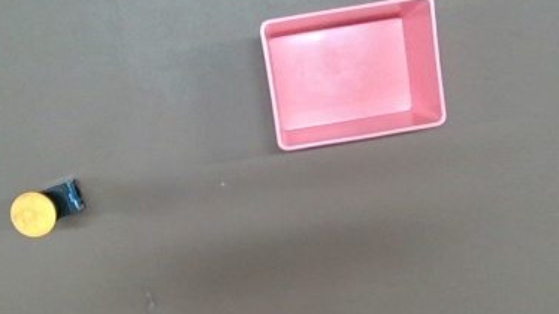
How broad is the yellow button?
4 centimetres

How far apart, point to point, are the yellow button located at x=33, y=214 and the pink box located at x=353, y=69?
32 centimetres

